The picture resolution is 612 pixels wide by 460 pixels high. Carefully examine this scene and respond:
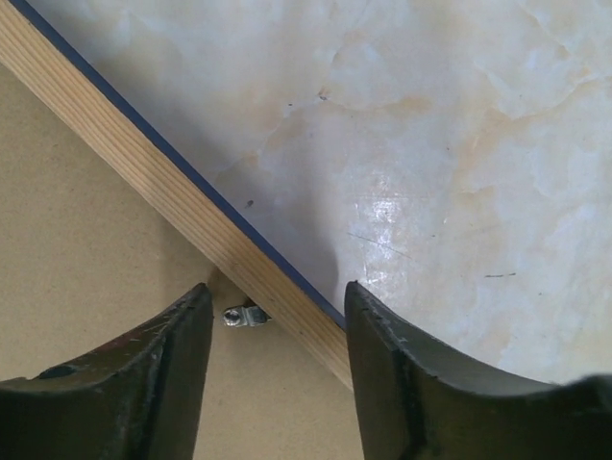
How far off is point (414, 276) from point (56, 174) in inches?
5.40

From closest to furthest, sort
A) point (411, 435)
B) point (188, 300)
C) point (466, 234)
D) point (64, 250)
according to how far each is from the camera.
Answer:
point (411, 435) < point (188, 300) < point (64, 250) < point (466, 234)

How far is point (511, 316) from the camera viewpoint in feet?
0.574

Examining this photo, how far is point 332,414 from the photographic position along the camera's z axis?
0.167 meters

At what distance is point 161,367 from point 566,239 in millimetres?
161

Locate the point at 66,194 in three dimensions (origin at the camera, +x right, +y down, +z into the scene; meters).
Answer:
(-0.083, -0.012, 0.140)

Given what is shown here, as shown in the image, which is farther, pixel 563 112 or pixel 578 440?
pixel 563 112

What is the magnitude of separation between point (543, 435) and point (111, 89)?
0.150 metres

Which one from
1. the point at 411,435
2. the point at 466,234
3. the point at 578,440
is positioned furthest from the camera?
the point at 466,234

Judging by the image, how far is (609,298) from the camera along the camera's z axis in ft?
0.581

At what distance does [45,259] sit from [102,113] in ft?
0.186

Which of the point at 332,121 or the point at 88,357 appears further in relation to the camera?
the point at 332,121

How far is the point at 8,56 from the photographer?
12.6 centimetres

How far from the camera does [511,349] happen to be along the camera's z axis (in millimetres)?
179

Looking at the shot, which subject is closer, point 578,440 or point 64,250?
point 578,440

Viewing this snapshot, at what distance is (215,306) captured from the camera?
153 mm

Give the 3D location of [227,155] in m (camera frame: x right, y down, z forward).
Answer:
(-0.029, -0.027, 0.150)

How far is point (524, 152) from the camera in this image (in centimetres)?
15.9

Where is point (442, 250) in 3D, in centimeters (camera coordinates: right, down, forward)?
(5.4, 0.8, 16.6)

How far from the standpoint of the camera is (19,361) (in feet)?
0.495

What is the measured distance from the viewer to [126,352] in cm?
8.2

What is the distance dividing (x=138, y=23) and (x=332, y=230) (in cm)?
9.9

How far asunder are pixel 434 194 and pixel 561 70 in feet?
0.205
